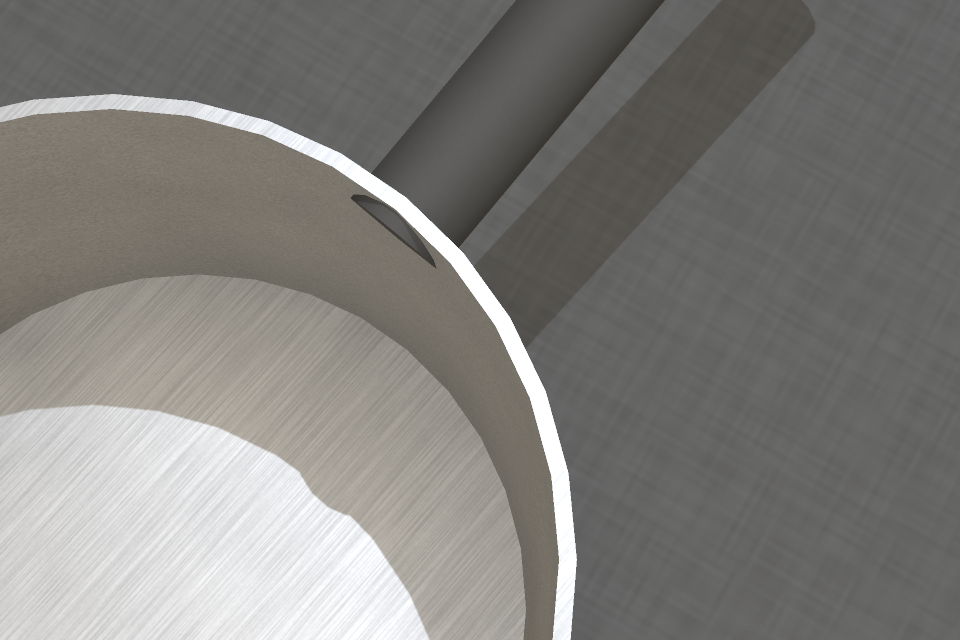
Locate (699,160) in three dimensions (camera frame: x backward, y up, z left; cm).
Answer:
(-37.4, 4.0, -5.5)

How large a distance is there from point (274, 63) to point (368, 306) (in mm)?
78

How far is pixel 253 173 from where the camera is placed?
29.3 centimetres

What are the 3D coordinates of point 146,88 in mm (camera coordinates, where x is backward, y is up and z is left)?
(-379, 59, 85)

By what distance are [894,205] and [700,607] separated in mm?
112

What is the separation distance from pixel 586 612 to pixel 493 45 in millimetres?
138

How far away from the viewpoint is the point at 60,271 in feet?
1.127

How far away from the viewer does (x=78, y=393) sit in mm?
353

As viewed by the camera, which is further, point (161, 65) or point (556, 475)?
point (161, 65)

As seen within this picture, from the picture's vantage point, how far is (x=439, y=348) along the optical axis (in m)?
0.326

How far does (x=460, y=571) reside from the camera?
341 millimetres

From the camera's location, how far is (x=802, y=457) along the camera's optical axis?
35.3cm

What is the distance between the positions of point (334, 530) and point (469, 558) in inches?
1.26

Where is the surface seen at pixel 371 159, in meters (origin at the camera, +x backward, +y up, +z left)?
(-0.374, 0.040, 0.027)

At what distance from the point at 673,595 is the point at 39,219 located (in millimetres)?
165

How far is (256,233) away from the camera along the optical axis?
12.89 inches

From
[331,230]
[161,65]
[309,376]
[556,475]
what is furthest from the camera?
[161,65]

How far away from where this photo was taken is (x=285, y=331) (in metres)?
0.357

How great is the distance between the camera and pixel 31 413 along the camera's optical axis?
351 millimetres

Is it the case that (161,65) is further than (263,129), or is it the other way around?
(161,65)

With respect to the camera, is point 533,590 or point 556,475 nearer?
point 556,475

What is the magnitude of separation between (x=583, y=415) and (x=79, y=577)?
123 mm

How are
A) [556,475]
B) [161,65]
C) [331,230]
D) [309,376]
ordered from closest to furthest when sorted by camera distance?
[556,475] < [331,230] < [309,376] < [161,65]
